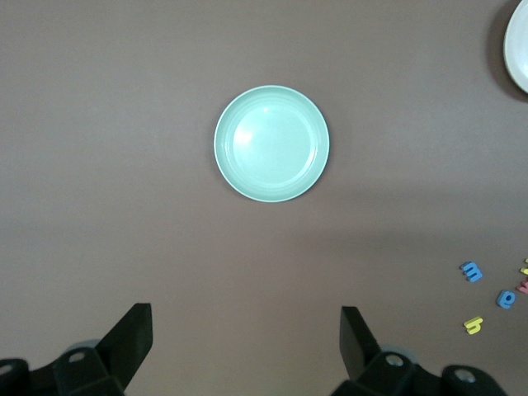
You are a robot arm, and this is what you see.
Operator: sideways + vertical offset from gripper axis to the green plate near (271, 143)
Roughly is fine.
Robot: The in-plane displacement from the gripper axis to the green plate near (271, 143) amounts to 2 centimeters to the right and 13 centimeters up.
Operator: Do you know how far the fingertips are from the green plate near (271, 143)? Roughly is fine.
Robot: From the end effector fingertips to the green plate it is 44 centimeters.
